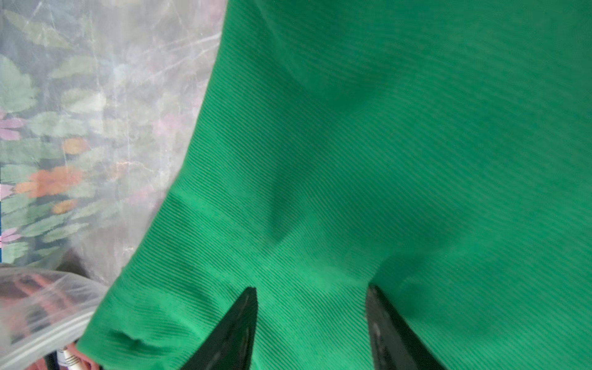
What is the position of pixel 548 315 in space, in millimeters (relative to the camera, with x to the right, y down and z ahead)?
(84, 44, 72)

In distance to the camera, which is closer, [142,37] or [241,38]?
[241,38]

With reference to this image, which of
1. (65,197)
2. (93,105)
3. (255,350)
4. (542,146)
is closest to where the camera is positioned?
(542,146)

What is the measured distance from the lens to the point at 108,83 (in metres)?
0.15

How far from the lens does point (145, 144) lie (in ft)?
0.49

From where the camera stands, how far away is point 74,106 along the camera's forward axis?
0.582ft

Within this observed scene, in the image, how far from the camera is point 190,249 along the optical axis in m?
0.13

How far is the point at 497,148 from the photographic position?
0.229 feet

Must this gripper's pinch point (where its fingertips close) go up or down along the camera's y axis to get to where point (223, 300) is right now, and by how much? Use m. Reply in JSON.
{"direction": "down", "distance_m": 0.021}

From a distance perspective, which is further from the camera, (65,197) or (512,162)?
(65,197)

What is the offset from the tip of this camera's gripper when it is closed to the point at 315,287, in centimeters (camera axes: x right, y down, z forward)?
(0.6, 0.2, 1.4)

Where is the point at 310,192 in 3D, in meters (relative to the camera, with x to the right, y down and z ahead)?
(0.003, 0.005, 0.099)

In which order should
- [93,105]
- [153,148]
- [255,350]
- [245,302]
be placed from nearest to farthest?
[245,302], [255,350], [153,148], [93,105]

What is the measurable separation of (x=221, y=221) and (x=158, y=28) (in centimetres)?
11.2

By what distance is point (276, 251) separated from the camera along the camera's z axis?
0.11 meters

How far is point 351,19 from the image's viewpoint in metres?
0.08

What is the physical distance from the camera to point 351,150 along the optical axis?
0.292 ft

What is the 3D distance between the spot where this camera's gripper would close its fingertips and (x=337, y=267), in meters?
0.02

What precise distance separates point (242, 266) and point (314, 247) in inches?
1.93

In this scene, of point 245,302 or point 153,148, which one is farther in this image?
point 153,148

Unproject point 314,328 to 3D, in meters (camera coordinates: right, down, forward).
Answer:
(0.006, 0.074, 0.112)

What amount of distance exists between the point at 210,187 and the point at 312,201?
60 mm

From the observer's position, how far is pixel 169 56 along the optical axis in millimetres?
123

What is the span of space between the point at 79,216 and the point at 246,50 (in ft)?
0.83

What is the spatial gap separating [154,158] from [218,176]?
2.69 inches

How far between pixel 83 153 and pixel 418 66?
0.27 meters

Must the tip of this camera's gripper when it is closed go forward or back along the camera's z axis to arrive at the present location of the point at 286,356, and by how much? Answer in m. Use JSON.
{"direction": "forward", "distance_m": 0.025}
